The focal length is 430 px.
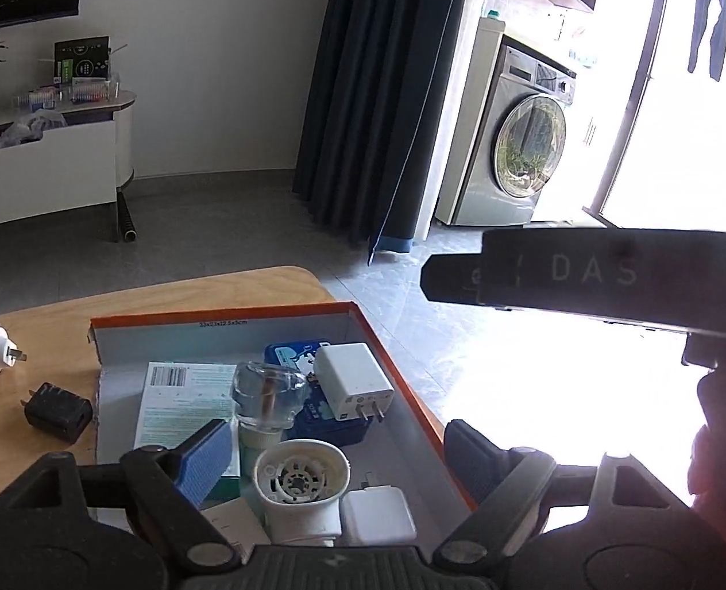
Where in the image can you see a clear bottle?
(269, 399)

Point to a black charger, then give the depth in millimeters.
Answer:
(57, 413), 234 millimeters

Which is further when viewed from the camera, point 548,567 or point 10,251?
point 10,251

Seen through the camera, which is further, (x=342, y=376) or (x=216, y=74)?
(x=216, y=74)

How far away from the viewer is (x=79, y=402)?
24.8 centimetres

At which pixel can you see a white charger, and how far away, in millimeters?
[354, 382], 273 millimeters

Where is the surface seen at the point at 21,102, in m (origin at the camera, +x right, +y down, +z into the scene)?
(-0.959, -0.584, 0.846)

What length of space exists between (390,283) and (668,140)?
1795 millimetres

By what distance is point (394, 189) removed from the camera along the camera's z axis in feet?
3.807

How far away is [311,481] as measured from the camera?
0.716 ft

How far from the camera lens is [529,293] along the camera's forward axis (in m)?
0.092

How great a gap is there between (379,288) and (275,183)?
0.764m

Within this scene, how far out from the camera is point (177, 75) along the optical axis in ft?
4.117

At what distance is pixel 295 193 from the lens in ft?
5.407

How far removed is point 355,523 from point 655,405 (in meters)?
1.331

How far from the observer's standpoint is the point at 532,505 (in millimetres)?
72

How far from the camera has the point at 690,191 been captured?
1.691 m

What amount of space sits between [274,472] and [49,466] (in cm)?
16.0

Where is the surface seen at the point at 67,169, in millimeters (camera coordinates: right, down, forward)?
(-732, -334, 860)

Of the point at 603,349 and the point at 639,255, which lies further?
the point at 603,349

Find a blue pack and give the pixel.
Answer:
(286, 353)
